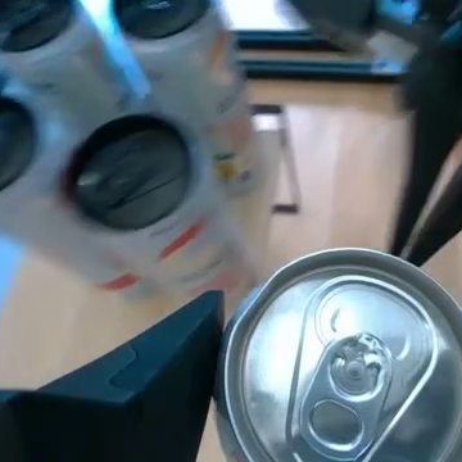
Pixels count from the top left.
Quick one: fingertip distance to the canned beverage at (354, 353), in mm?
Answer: 24 millimetres
